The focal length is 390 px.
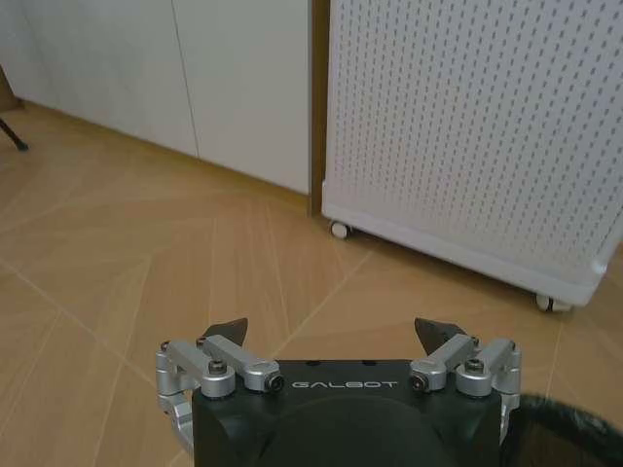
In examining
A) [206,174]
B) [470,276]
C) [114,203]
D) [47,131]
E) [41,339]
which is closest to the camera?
[41,339]

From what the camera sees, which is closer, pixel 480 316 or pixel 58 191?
pixel 480 316

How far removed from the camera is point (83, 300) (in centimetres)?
74.7

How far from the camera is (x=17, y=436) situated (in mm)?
530

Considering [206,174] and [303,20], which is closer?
[303,20]

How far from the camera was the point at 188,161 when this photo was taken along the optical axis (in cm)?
124.4

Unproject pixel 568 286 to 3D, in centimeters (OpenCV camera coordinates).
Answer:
(44.2, 8.1, 65.9)

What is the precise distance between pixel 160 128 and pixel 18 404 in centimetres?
83.0

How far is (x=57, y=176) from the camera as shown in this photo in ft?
3.88

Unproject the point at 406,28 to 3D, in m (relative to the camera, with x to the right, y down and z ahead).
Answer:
(0.149, -0.337, 0.608)

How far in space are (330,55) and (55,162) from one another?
1.05m

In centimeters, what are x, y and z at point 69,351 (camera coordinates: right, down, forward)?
(-41.4, 19.1, 64.7)

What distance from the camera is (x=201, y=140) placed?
3.533ft

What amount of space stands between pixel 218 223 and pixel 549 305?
2.463 feet

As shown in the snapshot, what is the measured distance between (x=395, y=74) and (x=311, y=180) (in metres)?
0.33

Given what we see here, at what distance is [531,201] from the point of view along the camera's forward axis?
627 mm

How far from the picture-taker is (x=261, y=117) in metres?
0.91

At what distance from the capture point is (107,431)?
1.759ft

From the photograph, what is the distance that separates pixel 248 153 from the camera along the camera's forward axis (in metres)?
1.00

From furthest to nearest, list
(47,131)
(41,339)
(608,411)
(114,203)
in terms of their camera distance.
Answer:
1. (47,131)
2. (114,203)
3. (41,339)
4. (608,411)

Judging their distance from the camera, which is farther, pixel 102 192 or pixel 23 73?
pixel 23 73

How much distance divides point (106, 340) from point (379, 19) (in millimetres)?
716

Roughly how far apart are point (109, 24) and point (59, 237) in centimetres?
61.0
